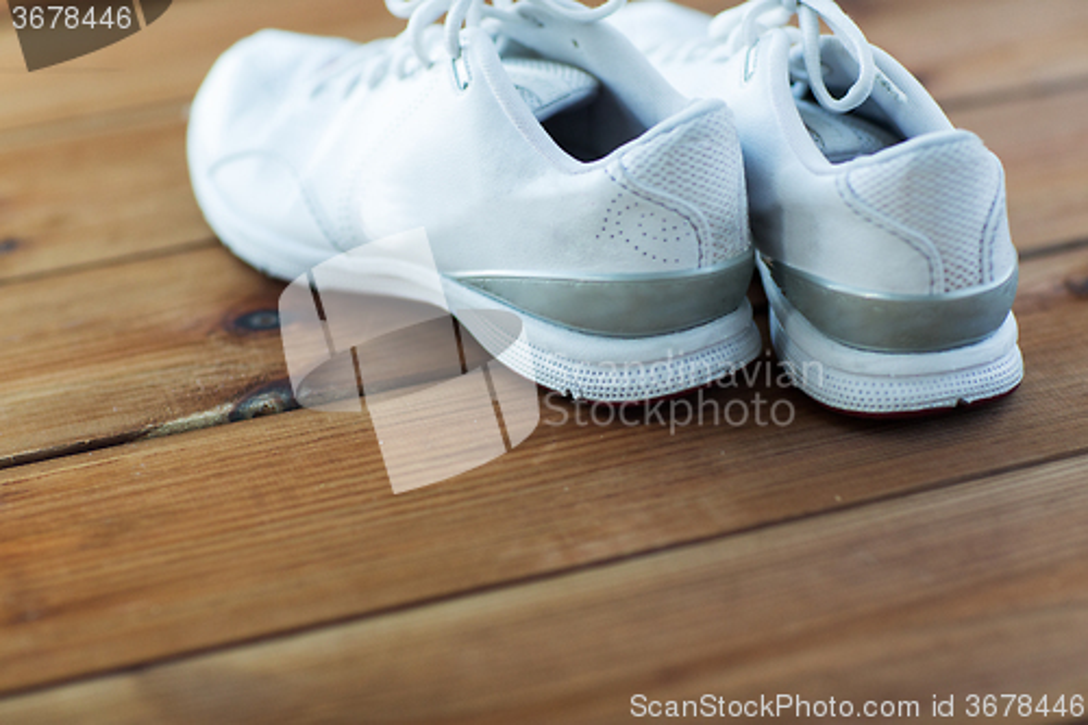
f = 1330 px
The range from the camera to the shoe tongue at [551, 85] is 537 mm.
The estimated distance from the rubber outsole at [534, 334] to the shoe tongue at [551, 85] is 102 mm.
